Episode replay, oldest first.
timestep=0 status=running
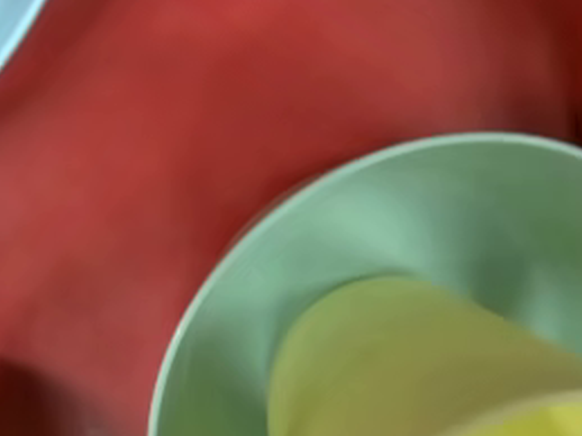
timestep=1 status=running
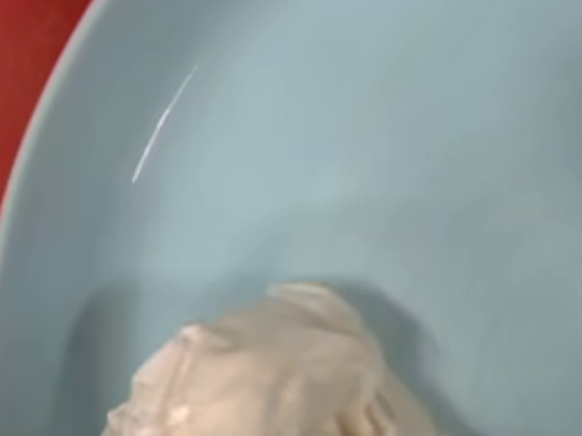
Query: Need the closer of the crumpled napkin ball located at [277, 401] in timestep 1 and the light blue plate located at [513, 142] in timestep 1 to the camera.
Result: The crumpled napkin ball.
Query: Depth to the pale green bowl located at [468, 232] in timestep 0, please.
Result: Approx. 0.175 m.
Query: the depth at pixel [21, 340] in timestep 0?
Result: Approx. 0.169 m.
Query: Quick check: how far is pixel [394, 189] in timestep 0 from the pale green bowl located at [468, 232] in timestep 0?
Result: Approx. 0.024 m.
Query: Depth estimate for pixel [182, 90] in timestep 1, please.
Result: Approx. 0.107 m.
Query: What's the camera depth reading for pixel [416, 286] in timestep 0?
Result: Approx. 0.172 m.
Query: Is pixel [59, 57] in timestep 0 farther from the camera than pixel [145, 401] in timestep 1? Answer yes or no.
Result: Yes.
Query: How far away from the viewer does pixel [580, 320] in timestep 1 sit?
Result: Approx. 0.113 m.
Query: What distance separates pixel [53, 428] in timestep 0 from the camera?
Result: Approx. 0.175 m.
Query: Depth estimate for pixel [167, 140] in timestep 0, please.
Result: Approx. 0.165 m.
